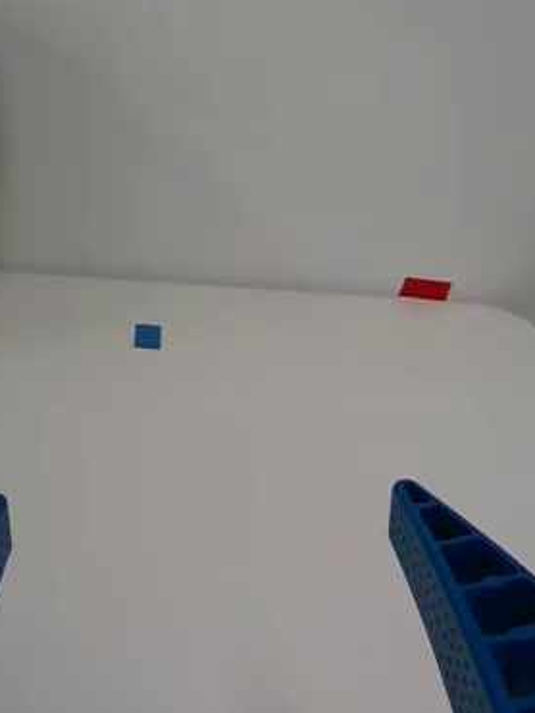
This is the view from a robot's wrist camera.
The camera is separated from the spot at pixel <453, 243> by 26.8 inches.
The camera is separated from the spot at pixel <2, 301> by 22.0 inches.
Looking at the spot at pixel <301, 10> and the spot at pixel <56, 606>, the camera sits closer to the spot at pixel <56, 606>.
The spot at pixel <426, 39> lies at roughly 23.1 inches from the camera.
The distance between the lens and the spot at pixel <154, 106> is 22.6 inches.
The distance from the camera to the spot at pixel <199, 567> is 13.8 inches.
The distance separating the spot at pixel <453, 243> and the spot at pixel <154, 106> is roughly 11.3 inches.
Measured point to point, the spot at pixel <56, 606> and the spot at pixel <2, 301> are 12.1 inches apart.
